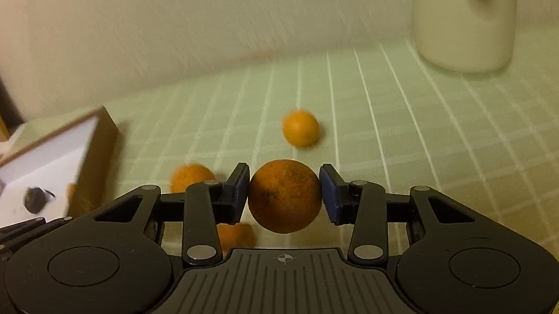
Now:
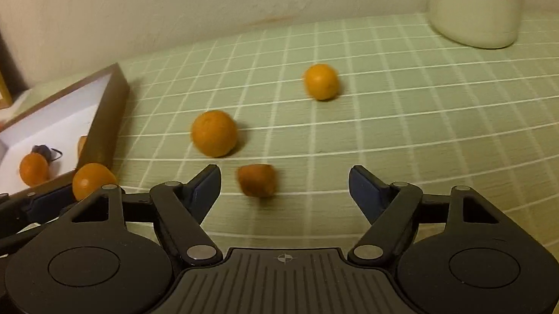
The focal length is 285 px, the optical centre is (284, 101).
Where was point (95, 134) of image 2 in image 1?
[84, 178]
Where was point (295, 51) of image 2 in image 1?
[278, 90]
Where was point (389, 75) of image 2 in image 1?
[374, 110]
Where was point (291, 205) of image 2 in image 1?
hidden
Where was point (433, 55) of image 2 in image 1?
[420, 86]
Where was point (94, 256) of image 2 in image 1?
on the gripper
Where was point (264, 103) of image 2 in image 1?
[245, 147]
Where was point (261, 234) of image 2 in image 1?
hidden
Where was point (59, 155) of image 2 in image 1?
[52, 197]
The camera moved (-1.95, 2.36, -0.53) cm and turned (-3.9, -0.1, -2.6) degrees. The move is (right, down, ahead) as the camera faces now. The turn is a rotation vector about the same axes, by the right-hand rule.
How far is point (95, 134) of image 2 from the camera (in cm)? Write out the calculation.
Match in image 1: (84, 178)
Lens distortion: too large to triangulate
Depth ≈ 23.5 cm
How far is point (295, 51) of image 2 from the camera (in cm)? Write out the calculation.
Match in image 1: (278, 90)
Lens distortion: small
Corrected for the turn = (278, 90) rotated by (3.9, 0.1, 2.6) degrees = (279, 70)
Disparity in y = 70 - 51 = 19 px
Pixels from centre = 70 - 101 = -31 px
Depth = (focal length · move down - pixels from centre · move ahead) / disparity = (285 · 2.36 - (-31) · (-0.53)) / 19 = (672.6 - 16.43) / 19 = 656.17 / 19 = 34.5 cm
